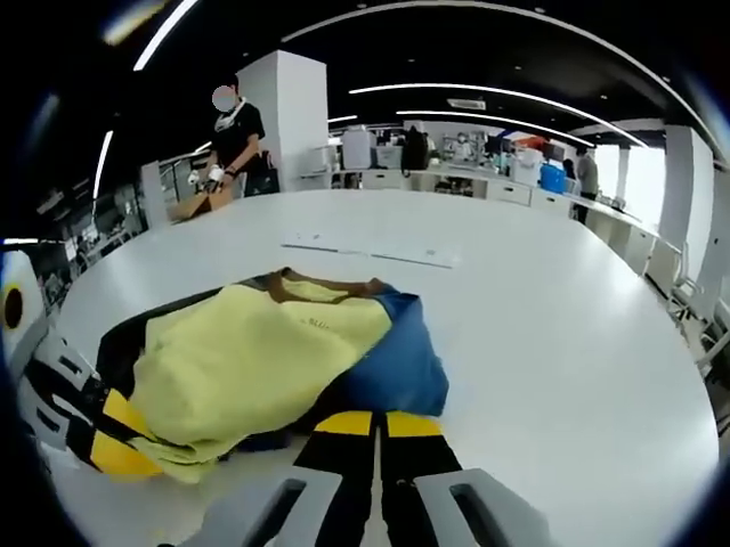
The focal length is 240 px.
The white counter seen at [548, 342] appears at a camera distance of 182 mm.
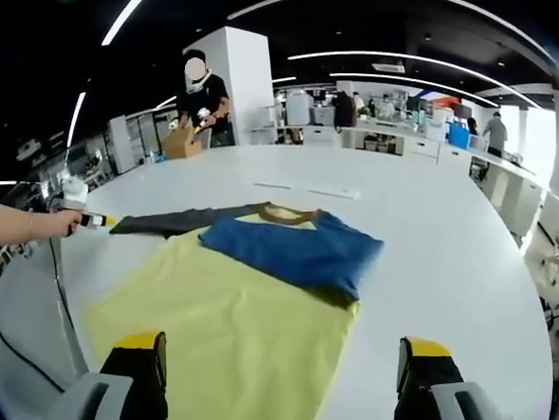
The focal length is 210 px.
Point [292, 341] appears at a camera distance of 179 mm.
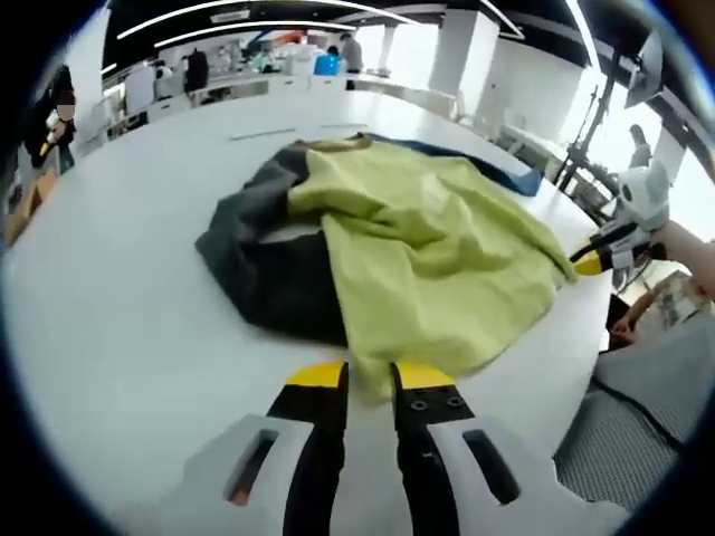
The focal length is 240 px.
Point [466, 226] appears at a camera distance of 205 mm.
